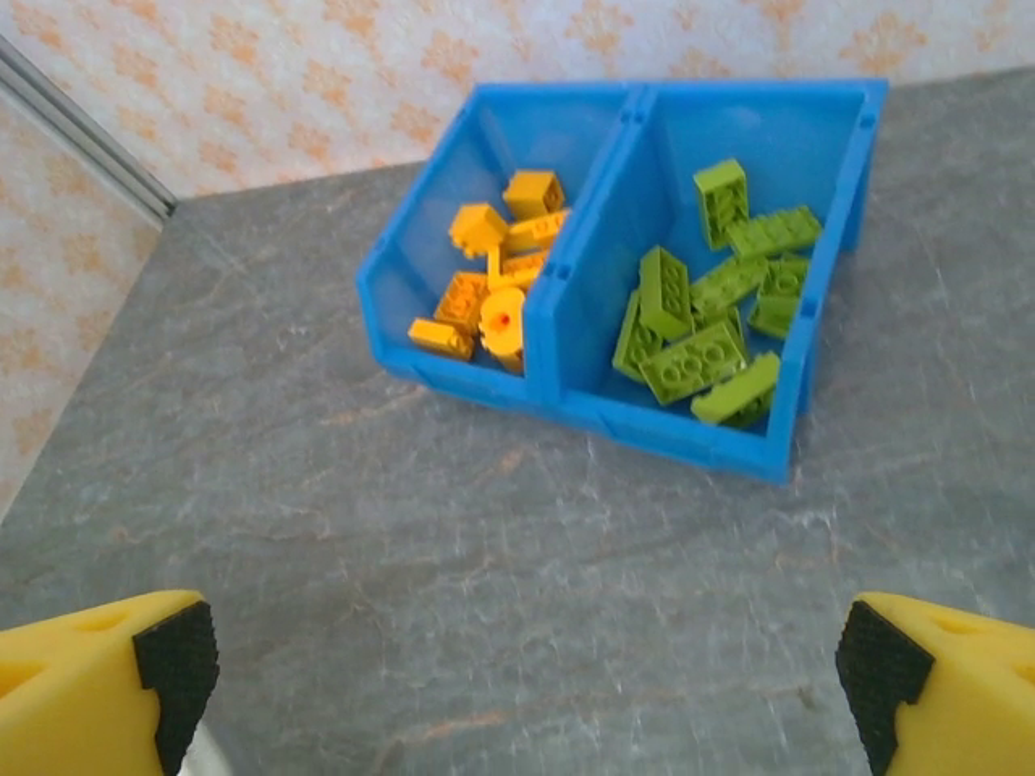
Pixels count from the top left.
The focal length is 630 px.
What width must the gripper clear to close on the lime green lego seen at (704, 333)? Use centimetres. 3.4 cm.
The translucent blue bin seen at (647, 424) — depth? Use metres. 0.382 m.
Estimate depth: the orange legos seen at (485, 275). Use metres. 0.517 m.
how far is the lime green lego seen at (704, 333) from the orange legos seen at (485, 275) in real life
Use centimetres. 19.0 cm.
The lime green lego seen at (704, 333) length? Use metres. 0.065 m.
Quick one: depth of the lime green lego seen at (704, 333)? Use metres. 0.412 m.
